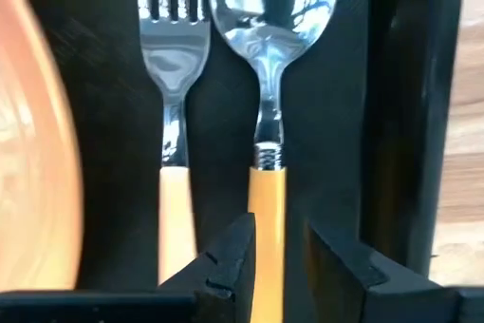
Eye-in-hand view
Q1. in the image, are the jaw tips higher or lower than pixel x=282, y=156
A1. lower

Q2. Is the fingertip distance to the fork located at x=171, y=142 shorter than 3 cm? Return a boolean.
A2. false

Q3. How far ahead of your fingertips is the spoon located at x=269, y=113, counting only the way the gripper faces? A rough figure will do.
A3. ~2 cm

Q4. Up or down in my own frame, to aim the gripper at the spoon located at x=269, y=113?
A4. up

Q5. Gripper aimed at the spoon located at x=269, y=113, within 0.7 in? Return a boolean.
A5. false

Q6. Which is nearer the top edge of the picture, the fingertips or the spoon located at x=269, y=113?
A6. the spoon located at x=269, y=113

